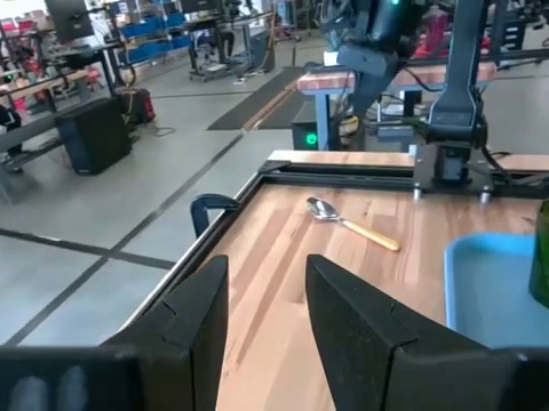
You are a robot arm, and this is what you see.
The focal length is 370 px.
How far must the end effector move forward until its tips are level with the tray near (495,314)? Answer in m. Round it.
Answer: In the gripper's forward direction, the gap from the tips to the tray near (495,314) measures 0.27 meters.
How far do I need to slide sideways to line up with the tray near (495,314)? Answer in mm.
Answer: The lateral offset of the tray near (495,314) from the gripper fingertips is 293 millimeters to the right.
